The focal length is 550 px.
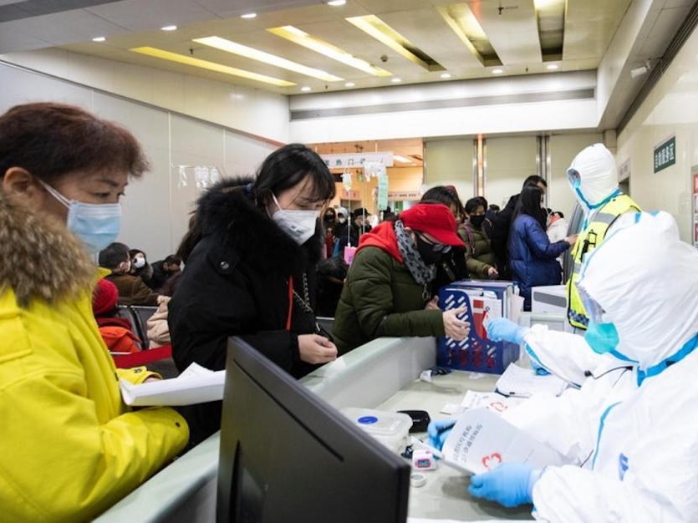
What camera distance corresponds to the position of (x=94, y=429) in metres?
0.77

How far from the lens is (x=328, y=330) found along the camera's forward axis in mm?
2833

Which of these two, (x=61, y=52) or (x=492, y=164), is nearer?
(x=61, y=52)

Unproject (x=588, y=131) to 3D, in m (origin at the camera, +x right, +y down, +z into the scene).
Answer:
(3.84, -2.08, 8.74)

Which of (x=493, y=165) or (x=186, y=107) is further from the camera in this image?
(x=493, y=165)

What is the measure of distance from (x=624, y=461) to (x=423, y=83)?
857 centimetres

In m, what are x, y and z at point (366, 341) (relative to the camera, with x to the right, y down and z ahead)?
(0.07, 0.33, 2.24)

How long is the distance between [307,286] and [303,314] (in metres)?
0.10

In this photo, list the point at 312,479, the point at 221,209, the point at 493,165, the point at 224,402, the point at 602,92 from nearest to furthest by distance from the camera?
the point at 312,479
the point at 224,402
the point at 221,209
the point at 602,92
the point at 493,165

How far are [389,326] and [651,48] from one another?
170 inches

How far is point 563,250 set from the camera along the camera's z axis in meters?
4.39

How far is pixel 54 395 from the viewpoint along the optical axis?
72 cm

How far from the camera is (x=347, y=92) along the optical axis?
368 inches

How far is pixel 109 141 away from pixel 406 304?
1399 mm

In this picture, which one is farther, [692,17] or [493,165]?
[493,165]

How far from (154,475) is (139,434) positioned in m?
0.13

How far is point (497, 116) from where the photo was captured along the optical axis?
8.61 m

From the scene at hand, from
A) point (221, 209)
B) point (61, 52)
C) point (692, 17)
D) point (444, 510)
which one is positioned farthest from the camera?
point (61, 52)

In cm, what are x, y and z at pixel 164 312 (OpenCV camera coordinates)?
(-66, 18, 196)

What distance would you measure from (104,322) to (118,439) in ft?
5.56

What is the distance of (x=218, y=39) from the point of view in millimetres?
6632

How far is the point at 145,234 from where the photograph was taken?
696cm

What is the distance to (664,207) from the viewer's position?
4831mm
